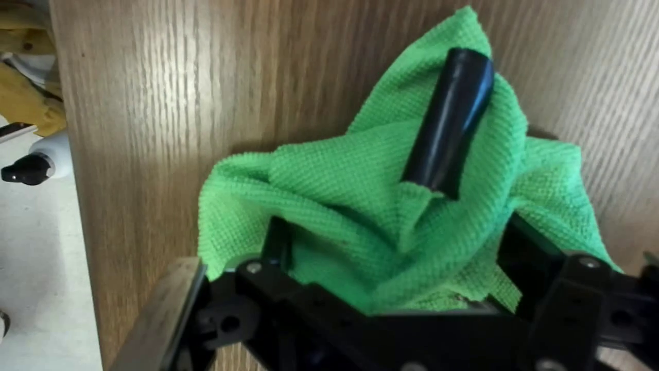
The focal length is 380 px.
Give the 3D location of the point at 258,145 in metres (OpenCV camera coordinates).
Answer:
(-0.031, -0.018, 0.162)

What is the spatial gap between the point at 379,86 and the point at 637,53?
102 mm

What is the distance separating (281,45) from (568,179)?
0.12m

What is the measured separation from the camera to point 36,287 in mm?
1070

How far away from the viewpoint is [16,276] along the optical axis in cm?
104.8

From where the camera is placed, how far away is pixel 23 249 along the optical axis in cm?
100.9

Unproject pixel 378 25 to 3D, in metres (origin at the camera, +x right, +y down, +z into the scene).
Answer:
(0.018, -0.061, 0.143)

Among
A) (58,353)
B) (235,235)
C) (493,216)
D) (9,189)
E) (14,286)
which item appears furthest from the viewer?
(58,353)

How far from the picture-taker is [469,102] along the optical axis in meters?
0.13

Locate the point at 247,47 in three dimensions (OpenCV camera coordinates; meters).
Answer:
(-0.032, -0.054, 0.145)

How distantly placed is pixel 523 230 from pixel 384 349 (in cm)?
9.2

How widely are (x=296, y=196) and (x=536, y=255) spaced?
0.09m

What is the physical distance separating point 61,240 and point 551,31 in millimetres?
1191

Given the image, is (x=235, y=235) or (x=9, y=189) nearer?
(x=235, y=235)

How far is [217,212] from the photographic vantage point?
0.502 ft

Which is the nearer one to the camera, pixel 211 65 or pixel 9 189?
pixel 211 65

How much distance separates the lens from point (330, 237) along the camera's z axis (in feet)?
0.47

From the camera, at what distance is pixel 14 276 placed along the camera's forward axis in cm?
104.7

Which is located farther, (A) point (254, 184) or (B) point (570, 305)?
(A) point (254, 184)

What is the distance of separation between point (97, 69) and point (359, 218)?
0.386ft

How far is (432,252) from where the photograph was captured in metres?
0.14

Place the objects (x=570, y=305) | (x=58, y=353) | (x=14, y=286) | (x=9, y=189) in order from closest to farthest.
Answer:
1. (x=570, y=305)
2. (x=9, y=189)
3. (x=14, y=286)
4. (x=58, y=353)

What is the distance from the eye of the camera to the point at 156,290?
10.2cm
